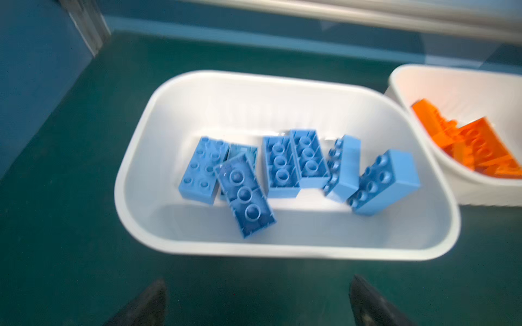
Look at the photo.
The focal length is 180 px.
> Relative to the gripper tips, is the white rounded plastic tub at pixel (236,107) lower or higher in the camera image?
higher
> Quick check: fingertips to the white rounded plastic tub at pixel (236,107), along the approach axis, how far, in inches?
5.9in
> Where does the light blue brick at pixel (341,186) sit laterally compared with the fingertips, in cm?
7.8cm right
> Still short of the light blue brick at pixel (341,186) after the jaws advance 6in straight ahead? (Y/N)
N
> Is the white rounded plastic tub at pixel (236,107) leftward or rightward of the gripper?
left
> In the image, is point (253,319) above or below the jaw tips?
below
